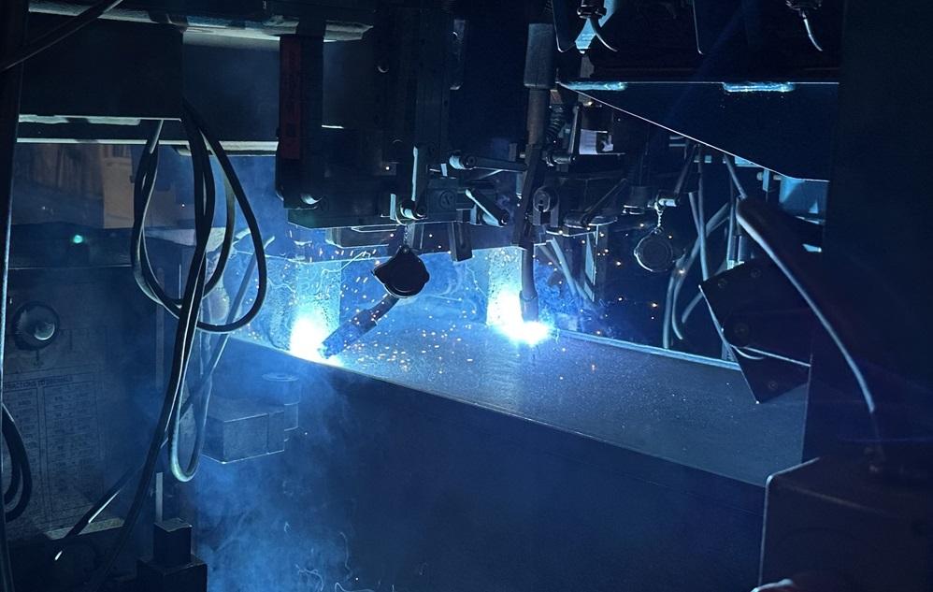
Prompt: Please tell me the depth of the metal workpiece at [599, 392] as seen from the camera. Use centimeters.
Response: 348.2

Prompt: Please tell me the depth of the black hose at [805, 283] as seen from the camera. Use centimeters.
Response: 197.0

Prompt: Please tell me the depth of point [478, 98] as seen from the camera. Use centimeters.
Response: 347.4

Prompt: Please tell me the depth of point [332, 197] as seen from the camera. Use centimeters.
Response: 316.4

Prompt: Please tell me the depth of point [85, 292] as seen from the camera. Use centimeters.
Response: 334.3

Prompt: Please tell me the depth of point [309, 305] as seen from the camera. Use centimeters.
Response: 419.6

